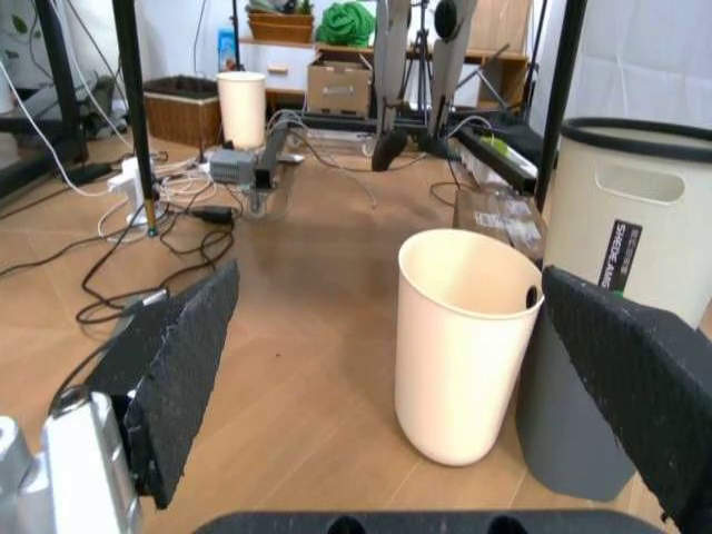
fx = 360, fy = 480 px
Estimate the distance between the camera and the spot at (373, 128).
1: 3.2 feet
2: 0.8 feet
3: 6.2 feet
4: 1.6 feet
3
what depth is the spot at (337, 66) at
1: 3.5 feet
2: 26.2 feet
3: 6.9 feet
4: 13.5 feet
3
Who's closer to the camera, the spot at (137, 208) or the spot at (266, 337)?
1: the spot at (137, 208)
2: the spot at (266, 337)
2
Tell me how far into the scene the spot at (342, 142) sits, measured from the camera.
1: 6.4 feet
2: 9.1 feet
1
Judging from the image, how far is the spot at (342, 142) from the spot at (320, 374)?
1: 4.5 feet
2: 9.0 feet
1
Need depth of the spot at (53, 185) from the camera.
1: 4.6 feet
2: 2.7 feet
1
